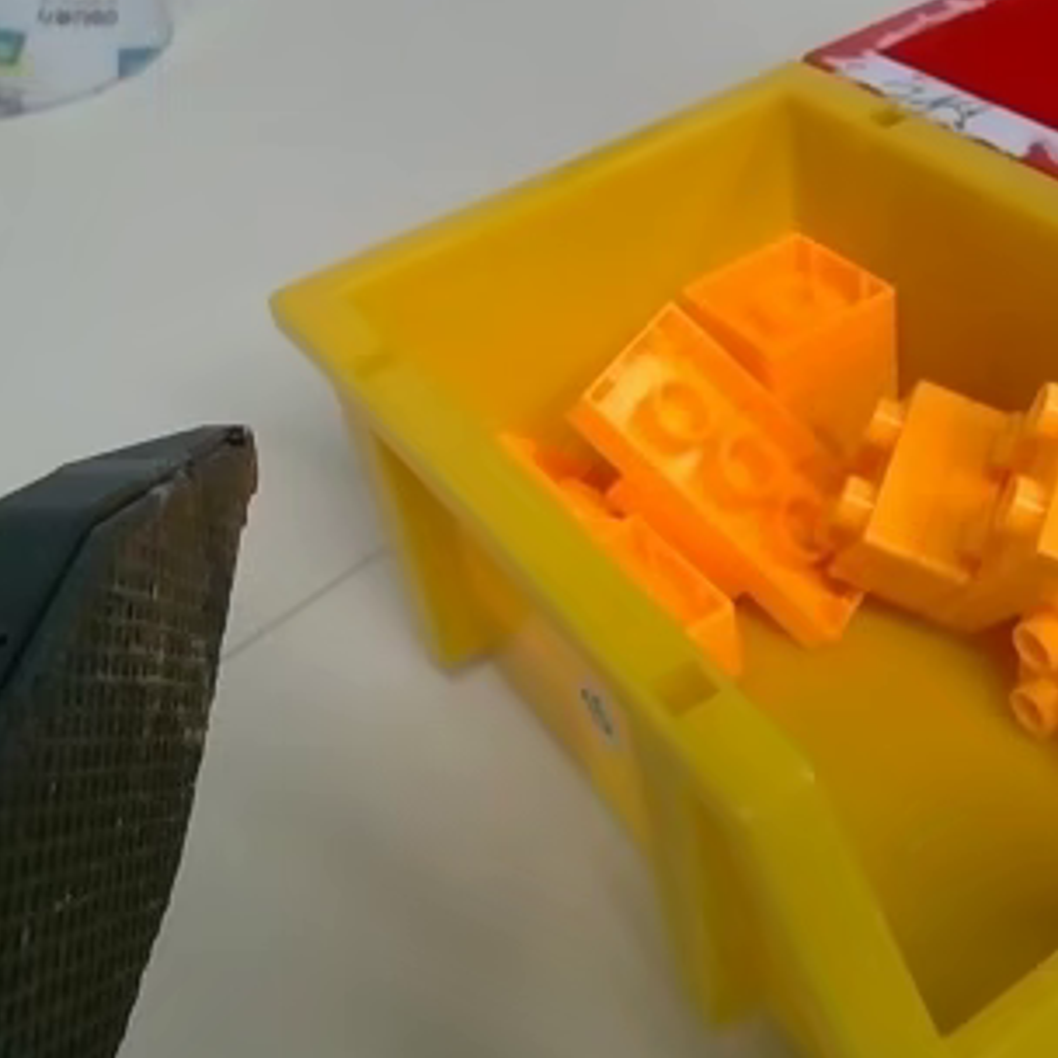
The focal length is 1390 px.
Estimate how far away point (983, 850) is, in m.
0.214
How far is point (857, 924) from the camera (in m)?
0.143
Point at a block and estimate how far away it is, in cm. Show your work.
Pixel: (725, 475)
Edges: (612, 367), (855, 601)
Span in pixels = sqrt((855 - 612)^2 + (601 - 367)^2) = 337 px
Physical span ≈ 6.1 cm
Distance = focal length * physical span / span in pixels = 1390 * 6.1 / 337 = 25.2 cm
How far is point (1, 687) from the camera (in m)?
0.065
